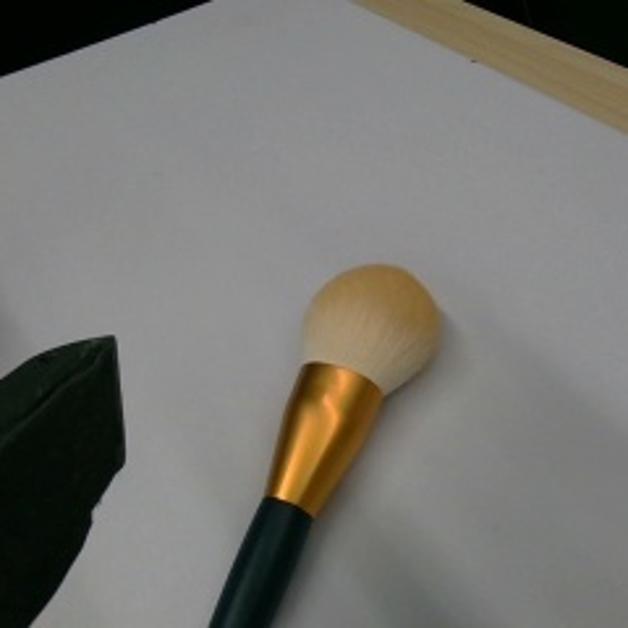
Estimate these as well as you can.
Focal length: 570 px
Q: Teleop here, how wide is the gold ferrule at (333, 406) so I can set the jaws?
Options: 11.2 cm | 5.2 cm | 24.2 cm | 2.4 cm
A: 2.4 cm
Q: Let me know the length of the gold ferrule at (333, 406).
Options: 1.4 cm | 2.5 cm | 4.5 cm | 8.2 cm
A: 4.5 cm
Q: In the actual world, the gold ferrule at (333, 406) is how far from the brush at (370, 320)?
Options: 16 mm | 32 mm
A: 32 mm
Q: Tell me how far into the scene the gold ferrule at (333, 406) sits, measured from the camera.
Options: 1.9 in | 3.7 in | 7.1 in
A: 7.1 in
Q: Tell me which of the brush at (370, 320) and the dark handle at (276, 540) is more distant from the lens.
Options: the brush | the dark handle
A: the brush
